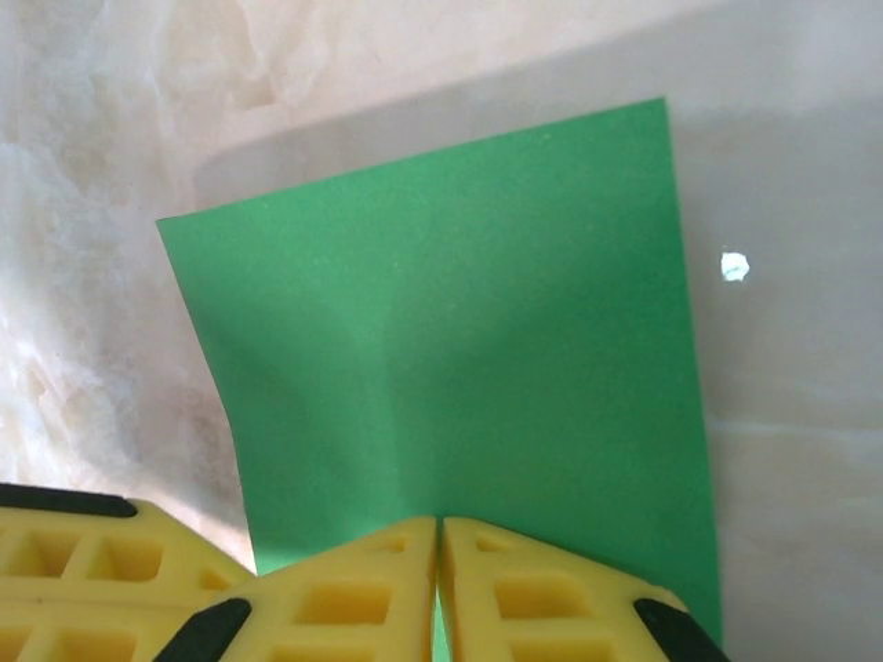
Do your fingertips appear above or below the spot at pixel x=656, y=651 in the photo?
above
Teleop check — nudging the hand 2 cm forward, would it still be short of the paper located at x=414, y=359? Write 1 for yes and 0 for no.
0
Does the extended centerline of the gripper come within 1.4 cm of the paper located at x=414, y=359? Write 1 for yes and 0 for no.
0
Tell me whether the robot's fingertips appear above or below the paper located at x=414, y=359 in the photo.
below
